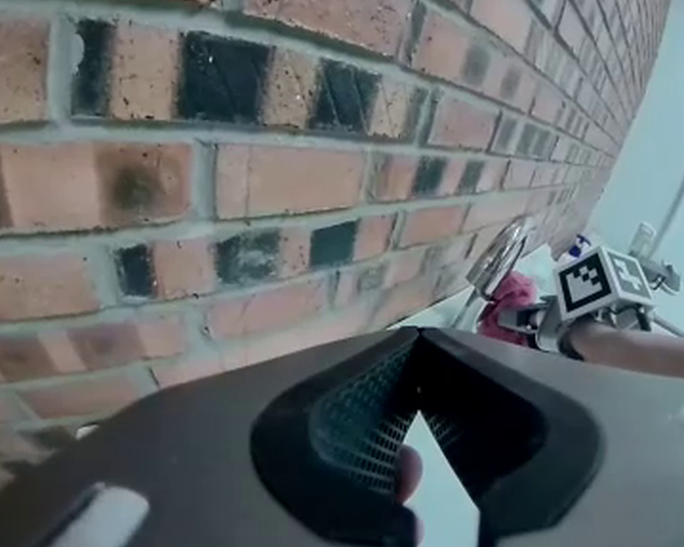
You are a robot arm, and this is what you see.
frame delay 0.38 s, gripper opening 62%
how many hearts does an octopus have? An octopus has three hearts.
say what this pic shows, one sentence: A wrist or hand-held gripper camera view with black gripper jaws at the bottom, a brick wall behind, and a second device with a marker cube near a pink cloth on the right.
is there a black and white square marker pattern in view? Yes, on the right.
From where this photo was taken, how far away is the cloth @ (511,286)? Tell me briefly. Somewhere near 37.0 centimetres.
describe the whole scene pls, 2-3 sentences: The view is tilted, with a wall of reddish-brown and dark-patched bricks filling the upper left and black gripper jaws on a grey body across the bottom. On the right, an arm and a second gripper-like device with a patterned white cube are next to a bunched pink cloth and a shiny metal fixture. The background at the upper right is pale bluish.
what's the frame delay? 0.38 s
